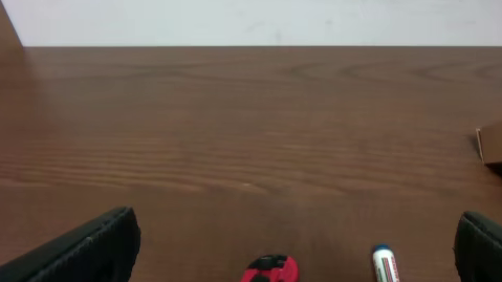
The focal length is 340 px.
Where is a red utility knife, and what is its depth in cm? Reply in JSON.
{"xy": [271, 273], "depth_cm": 24.5}
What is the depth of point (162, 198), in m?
0.319
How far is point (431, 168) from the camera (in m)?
0.347
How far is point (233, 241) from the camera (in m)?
0.279
